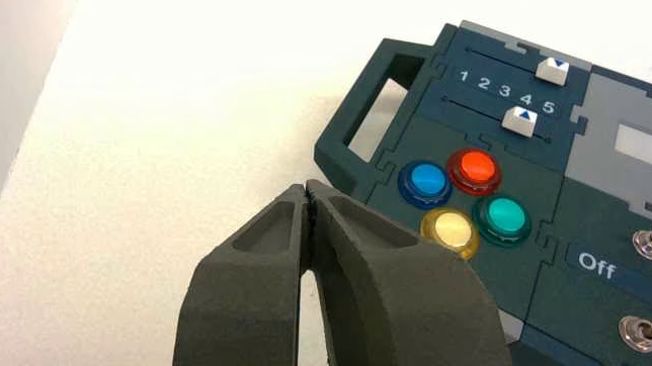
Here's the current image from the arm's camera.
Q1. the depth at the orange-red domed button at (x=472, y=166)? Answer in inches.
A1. 11 inches

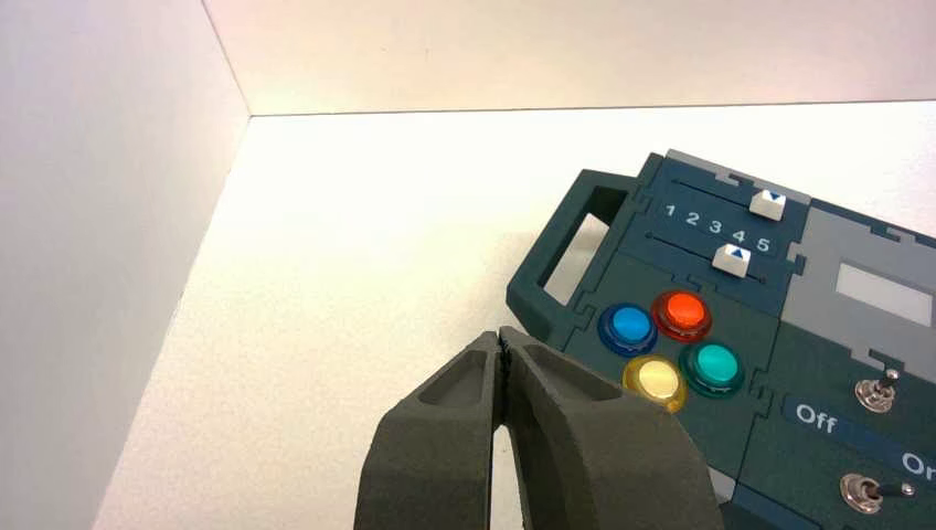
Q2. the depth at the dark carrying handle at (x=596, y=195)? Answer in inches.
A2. 14 inches

